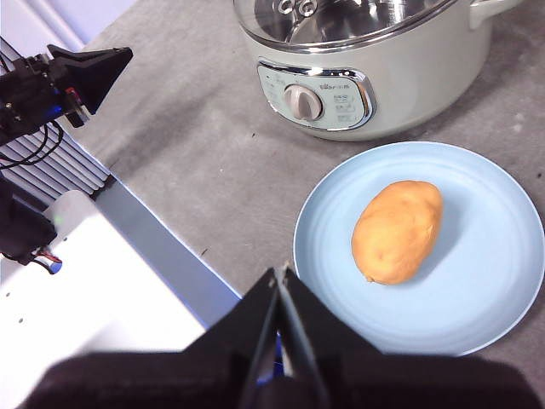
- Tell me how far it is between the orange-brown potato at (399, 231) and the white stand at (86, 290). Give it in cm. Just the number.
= 35.2
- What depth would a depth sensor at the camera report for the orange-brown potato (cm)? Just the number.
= 29.4
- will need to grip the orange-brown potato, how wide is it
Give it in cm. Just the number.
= 6.0
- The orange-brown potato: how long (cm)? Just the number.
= 9.2
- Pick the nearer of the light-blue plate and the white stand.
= light-blue plate
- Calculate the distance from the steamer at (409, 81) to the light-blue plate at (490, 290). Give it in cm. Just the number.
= 18.4
